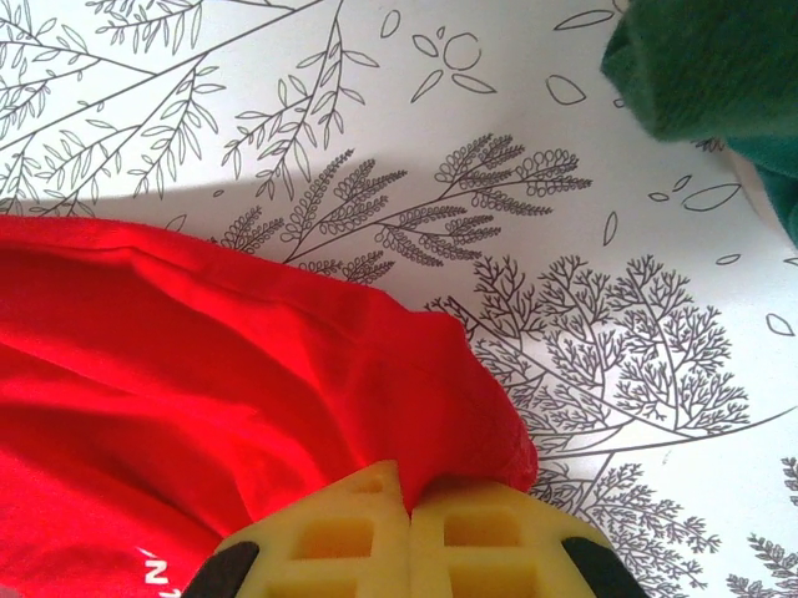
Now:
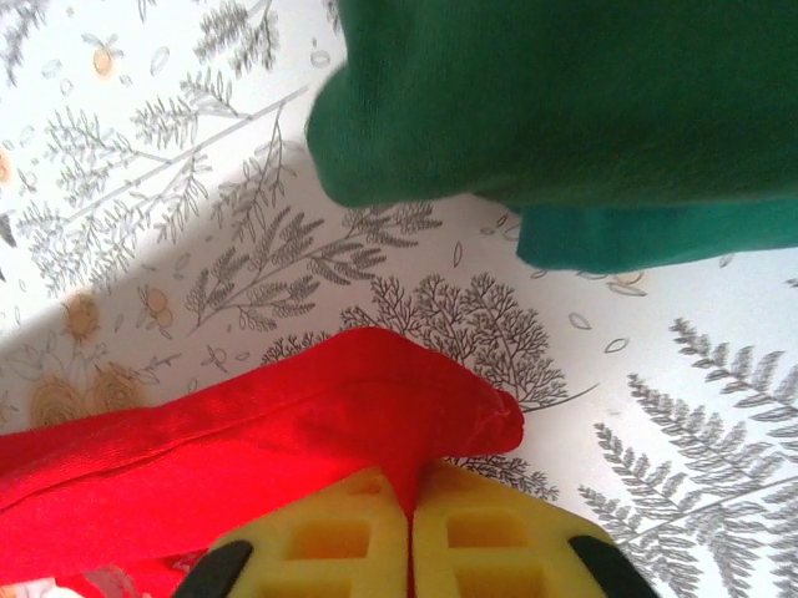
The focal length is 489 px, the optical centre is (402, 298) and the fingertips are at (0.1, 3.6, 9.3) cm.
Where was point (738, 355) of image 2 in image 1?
out of view
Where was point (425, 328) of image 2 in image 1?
[552, 329]
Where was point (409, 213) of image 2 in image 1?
[542, 166]
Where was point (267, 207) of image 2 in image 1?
[315, 149]
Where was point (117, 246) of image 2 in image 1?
[67, 199]
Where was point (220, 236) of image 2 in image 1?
[236, 189]
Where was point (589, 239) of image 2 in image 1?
out of view
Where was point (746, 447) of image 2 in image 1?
out of view
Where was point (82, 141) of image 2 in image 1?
[4, 36]
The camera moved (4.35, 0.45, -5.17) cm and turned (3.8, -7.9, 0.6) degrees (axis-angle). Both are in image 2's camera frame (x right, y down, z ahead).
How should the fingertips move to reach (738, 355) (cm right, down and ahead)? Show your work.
In image 1: out of view, so can't triangulate
Depth ≈ 13.1 cm
Right of the camera = (x - centre x) · depth / focal length = (738 - 402) · 13.1 / 489 = 9.0 cm
Down from the camera = (y - centre y) · depth / focal length = (355 - 298) · 13.1 / 489 = 1.5 cm
From the fingertips = (right, down, depth) - fingertips = (9.0, 1.5, 13.1) - (0.1, 3.6, 9.3) = (8.9, -2.1, 3.8) cm
Would the fingertips close on that exact spot? no
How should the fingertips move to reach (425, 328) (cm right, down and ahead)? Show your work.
In image 1: (552, 329)
Lens distortion: small
Without the rotation = (552, 329) rotated by (-3.8, 7.9, -0.6) degrees = (631, 362)
Parallax in x = 631 - 425 = 206 px
Pixels from centre = 631 - 402 = 229 px
Depth = (focal length · move right - pixels from centre · move ahead) / parallax = (489 · 4.35 - 229 · (-5.17)) / 206 = (2127.15 - (-1183.93)) / 206 = 3311.08 / 206 = 16.1 cm
Right of the camera = (x - centre x) · depth / focal length = (425 - 402) · 16.1 / 489 = 0.8 cm
Down from the camera = (y - centre y) · depth / focal length = (328 - 298) · 16.1 / 489 = 1.0 cm
From the fingertips = (right, down, depth) - fingertips = (0.8, 1.0, 16.1) - (0.1, 3.6, 9.3) = (0.7, -2.6, 6.8) cm
Would the fingertips close on that exact spot? no
